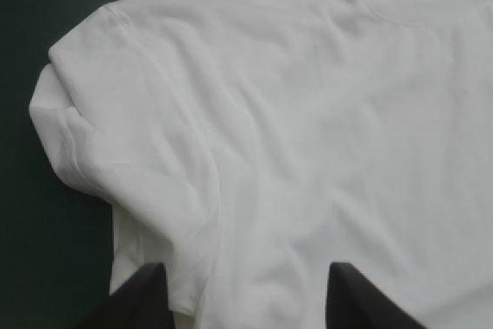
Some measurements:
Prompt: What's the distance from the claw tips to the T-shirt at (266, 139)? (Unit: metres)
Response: Something like 0.177 metres.

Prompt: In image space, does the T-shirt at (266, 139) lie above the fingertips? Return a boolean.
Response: True.

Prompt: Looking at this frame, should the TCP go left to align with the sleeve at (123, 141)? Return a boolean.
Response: true

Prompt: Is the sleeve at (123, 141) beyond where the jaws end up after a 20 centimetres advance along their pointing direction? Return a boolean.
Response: false

